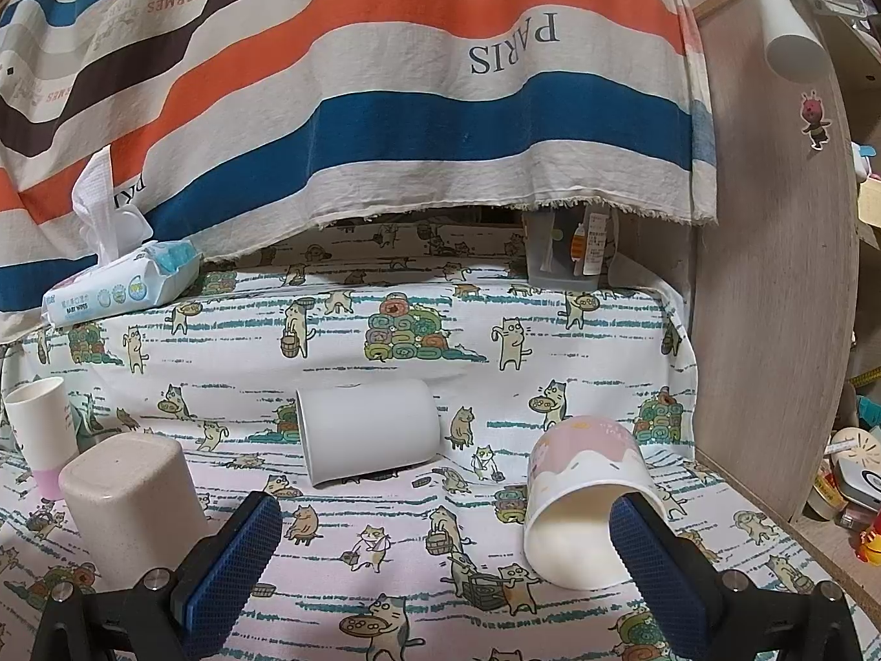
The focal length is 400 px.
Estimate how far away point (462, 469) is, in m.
0.368
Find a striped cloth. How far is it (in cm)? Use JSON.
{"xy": [265, 90], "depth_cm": 29.1}
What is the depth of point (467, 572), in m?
0.224
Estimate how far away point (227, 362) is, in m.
0.338
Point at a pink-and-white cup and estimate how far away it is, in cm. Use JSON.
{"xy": [588, 461], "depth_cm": 20.2}
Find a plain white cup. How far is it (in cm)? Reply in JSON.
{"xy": [380, 426], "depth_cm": 30.6}
